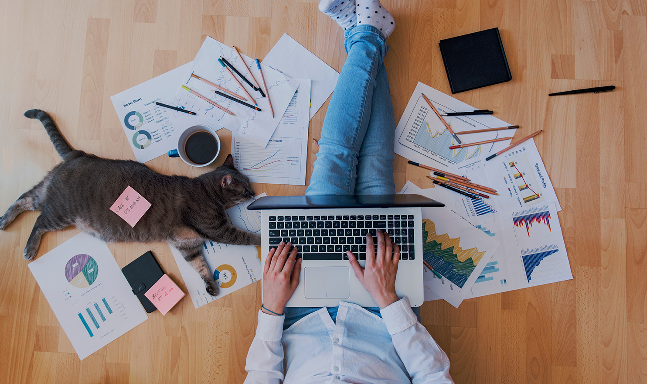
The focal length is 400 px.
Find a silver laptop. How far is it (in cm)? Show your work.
Location: (343, 235)
Opposite edges: (261, 235), (420, 247)
Apparent size = sqrt((420 - 261)^2 + (247 - 235)^2) = 159 px
Physical size ≈ 36.3 cm
Depth = focal length * physical size / apparent size = 400 * 36.3 / 159 = 91.3 cm
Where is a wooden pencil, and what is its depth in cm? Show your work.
Location: (487, 130)
Opposite edges: (456, 133), (518, 126)
Apparent size = sqrt((518 - 456)^2 + (133 - 126)^2) = 62 px
Physical size ≈ 17.2 cm
Depth = focal length * physical size / apparent size = 400 * 17.2 / 62 = 111.0 cm
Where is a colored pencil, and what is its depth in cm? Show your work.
Location: (436, 169)
Opposite edges: (408, 161), (469, 180)
Apparent size = sqrt((469 - 408)^2 + (180 - 161)^2) = 64 px
Physical size ≈ 17.5 cm
Depth = focal length * physical size / apparent size = 400 * 17.5 / 64 = 109.4 cm
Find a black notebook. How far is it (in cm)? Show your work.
Location: (475, 60)
Opposite edges: (444, 63), (506, 59)
Apparent size = sqrt((506 - 444)^2 + (63 - 59)^2) = 62 px
Physical size ≈ 17.2 cm
Depth = focal length * physical size / apparent size = 400 * 17.2 / 62 = 111.0 cm
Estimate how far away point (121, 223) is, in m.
1.06
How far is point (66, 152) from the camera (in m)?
1.11
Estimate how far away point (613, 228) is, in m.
1.10
